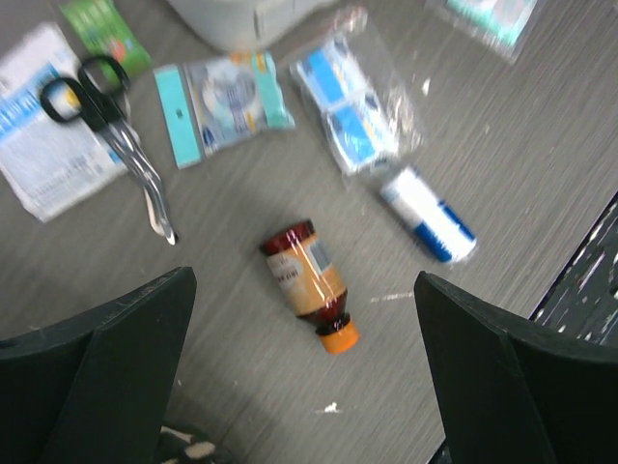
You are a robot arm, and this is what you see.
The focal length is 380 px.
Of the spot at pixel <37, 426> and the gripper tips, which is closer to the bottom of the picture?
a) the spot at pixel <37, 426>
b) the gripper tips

a

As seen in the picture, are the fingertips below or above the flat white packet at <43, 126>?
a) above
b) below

b

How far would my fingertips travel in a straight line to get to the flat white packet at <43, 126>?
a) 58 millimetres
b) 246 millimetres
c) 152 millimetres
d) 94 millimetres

b

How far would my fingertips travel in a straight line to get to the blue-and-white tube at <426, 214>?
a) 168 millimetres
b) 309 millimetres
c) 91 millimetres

a

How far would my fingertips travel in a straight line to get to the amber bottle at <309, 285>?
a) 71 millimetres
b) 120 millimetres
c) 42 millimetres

b

